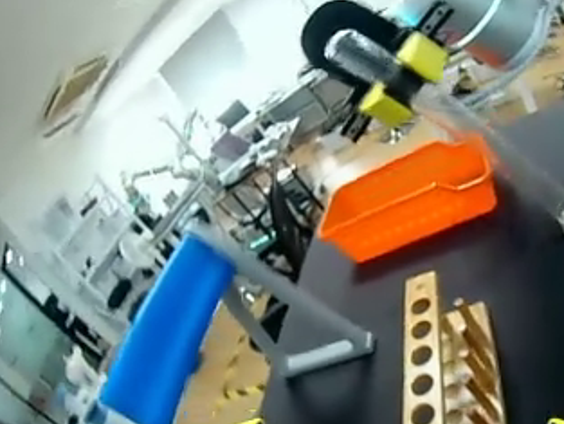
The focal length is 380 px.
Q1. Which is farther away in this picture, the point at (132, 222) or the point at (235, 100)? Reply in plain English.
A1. It would be the point at (235, 100).

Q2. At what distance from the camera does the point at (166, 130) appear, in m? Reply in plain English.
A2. 6.22 meters, roughly.

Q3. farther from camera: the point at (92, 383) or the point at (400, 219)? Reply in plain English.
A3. The point at (92, 383) is farther.

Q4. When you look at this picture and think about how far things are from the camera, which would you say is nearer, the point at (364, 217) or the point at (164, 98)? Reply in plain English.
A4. The nearer one is the point at (364, 217).

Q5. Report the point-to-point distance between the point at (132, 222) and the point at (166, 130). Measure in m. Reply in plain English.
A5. Best guess: 1.94 meters.

